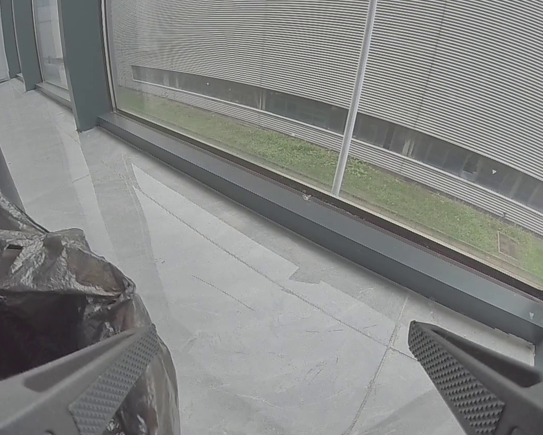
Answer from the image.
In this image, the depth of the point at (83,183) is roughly 23 inches.
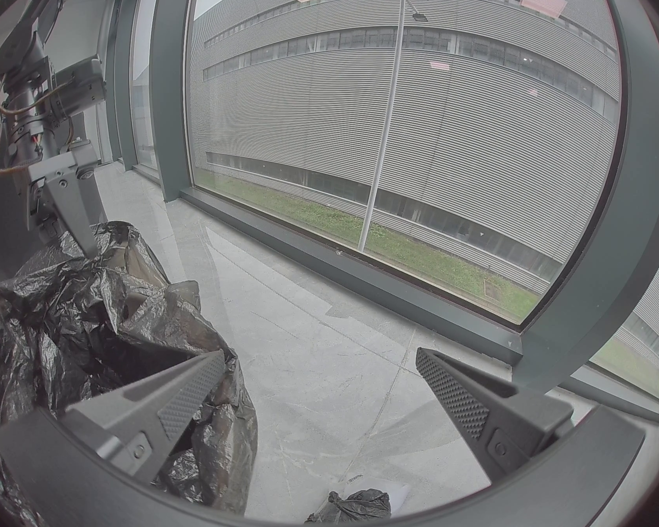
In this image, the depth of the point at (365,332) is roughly 16 inches.
